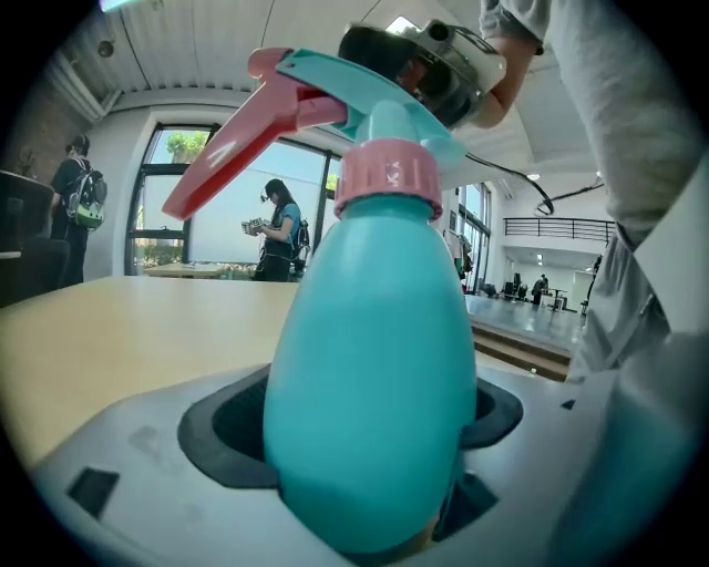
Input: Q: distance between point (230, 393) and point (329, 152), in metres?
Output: 2.92 m
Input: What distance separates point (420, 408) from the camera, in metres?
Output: 0.05 m
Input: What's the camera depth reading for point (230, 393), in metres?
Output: 0.06 m
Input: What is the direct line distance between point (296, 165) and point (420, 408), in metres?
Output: 2.77 m
